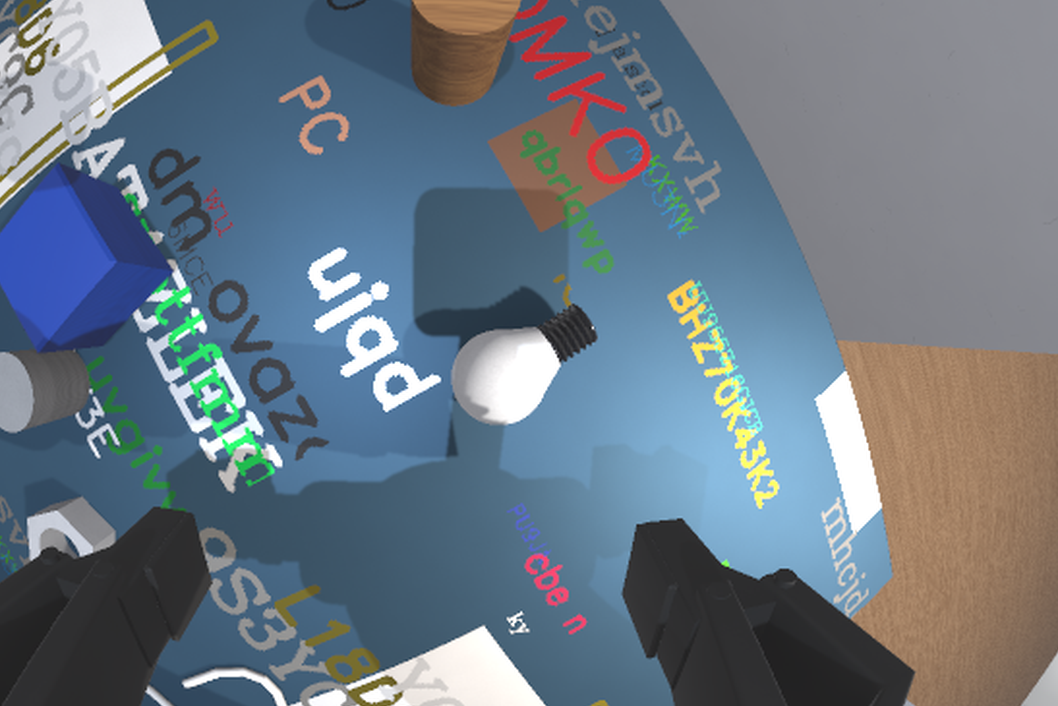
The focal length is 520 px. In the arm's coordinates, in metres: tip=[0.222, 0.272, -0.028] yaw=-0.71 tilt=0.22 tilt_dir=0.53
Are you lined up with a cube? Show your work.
Cube: at (76, 262)
Going straight down, the gripper lands at: (410, 486)
Error right in the picture: about -0.094 m
Error up in the picture: about 0.070 m
Picture right, in the arm's axes = (cos(yaw), sin(yaw)) = (cos(-0.71), sin(-0.71)) = (0.758, -0.652)
Picture up, in the arm's axes = (-sin(yaw), cos(yaw)) = (0.652, 0.758)
Move = error right * picture right + error up * picture up = -0.094 * (0.758, -0.652) + 0.070 * (0.652, 0.758) = (-0.026, 0.114) m
Target = tip + move = (0.222, 0.272) + (-0.026, 0.114) = (0.196, 0.386) m
Length of the move = sqrt((-0.026)^2 + 0.114^2) = 0.117 m
Lined up (within 0.02 m)? 0.117 >= 0.02, so no
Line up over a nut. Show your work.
Nut: at (74, 523)
Going straight down, the gripper lands at: (410, 486)
Error right in the picture: about -0.122 m
Error up in the picture: about -0.019 m
Picture right, in the arm's axes = (cos(yaw), sin(yaw)) = (cos(-0.71), sin(-0.71)) = (0.758, -0.652)
Picture up, in the arm's axes = (-sin(yaw), cos(yaw)) = (0.652, 0.758)
Move = error right * picture right + error up * picture up = -0.122 * (0.758, -0.652) + (-0.019) * (0.652, 0.758) = (-0.105, 0.065) m
Target = tip + move = (0.222, 0.272) + (-0.105, 0.065) = (0.117, 0.337) m
Length of the move = sqrt((-0.105)^2 + 0.065^2) = 0.123 m
Lined up to begin with (within 0.02 m)? 0.123 >= 0.02, so no
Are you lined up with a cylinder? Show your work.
Cylinder: at (33, 387)
Going straight down, the gripper lands at: (410, 486)
Error right in the picture: about -0.118 m
Error up in the picture: about 0.033 m
Picture right, in the arm's axes = (cos(yaw), sin(yaw)) = (cos(-0.71), sin(-0.71)) = (0.758, -0.652)
Picture up, in the arm's axes = (-sin(yaw), cos(yaw)) = (0.652, 0.758)
Move = error right * picture right + error up * picture up = -0.118 * (0.758, -0.652) + 0.033 * (0.652, 0.758) = (-0.068, 0.102) m
Target = tip + move = (0.222, 0.272) + (-0.068, 0.102) = (0.154, 0.374) m
Length of the move = sqrt((-0.068)^2 + 0.102^2) = 0.123 m
Lined up (within 0.02 m)? 0.123 >= 0.02, so no
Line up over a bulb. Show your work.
Bulb: at (517, 366)
Going straight down, the gripper lands at: (410, 486)
Error right in the picture: about 0.029 m
Error up in the picture: about 0.042 m
Picture right, in the arm's axes = (cos(yaw), sin(yaw)) = (cos(-0.71), sin(-0.71)) = (0.758, -0.652)
Picture up, in the arm's axes = (-sin(yaw), cos(yaw)) = (0.652, 0.758)
Move = error right * picture right + error up * picture up = 0.029 * (0.758, -0.652) + 0.042 * (0.652, 0.758) = (0.049, 0.013) m
Target = tip + move = (0.222, 0.272) + (0.049, 0.013) = (0.271, 0.285) m
Length of the move = sqrt(0.049^2 + 0.013^2) = 0.051 m
Lined up to begin with (within 0.02 m)? 0.051 >= 0.02, so no
